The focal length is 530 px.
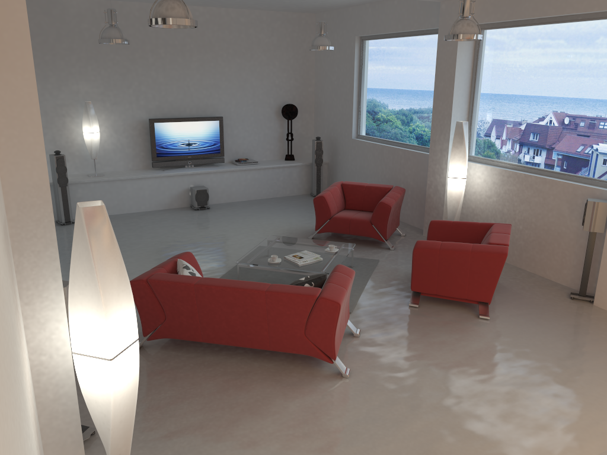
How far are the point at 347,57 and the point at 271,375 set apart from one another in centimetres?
695

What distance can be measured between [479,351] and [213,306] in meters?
2.39

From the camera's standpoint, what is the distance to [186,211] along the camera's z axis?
9.28 m

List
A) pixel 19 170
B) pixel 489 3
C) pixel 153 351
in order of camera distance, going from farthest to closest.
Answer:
1. pixel 489 3
2. pixel 153 351
3. pixel 19 170

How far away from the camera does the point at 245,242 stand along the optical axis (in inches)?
300

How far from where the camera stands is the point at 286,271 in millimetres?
5886

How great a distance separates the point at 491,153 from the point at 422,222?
1.67m

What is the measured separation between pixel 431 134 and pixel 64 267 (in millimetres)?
5279

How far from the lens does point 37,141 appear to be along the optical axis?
8.05 ft

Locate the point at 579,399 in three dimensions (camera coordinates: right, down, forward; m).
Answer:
(2.09, 1.31, 3.99)

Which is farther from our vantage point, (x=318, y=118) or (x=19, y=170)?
(x=318, y=118)

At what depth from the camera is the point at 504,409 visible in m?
3.87

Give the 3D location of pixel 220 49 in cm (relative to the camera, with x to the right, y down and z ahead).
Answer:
(-154, -331, 977)

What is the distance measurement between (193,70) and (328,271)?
5641 millimetres

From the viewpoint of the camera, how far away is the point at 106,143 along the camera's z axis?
927cm

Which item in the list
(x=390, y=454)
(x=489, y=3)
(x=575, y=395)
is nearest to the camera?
(x=390, y=454)

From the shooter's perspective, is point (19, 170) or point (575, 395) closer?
point (19, 170)

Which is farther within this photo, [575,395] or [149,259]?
[149,259]

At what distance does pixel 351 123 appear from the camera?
9770 mm

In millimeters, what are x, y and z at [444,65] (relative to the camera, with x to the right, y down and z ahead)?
(1929, -2212, 7173)

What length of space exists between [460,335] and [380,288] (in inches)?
50.1

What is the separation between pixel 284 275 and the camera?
6360 mm

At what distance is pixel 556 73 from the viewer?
6053 mm
